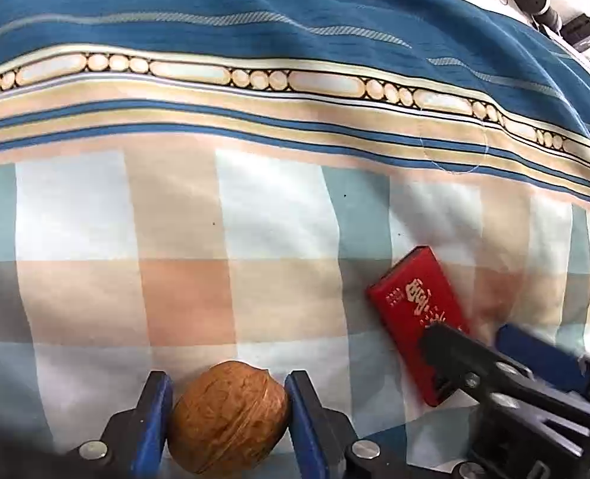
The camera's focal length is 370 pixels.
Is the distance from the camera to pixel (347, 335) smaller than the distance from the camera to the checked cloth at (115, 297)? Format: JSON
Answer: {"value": false}
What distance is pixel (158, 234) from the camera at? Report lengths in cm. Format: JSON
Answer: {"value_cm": 11.8}
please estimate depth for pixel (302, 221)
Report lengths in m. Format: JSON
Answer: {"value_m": 0.134}
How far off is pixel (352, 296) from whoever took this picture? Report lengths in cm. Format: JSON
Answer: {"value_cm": 14.1}
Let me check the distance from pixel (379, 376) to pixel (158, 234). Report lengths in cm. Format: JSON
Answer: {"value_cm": 10.5}
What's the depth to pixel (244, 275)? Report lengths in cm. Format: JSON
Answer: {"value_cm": 12.7}
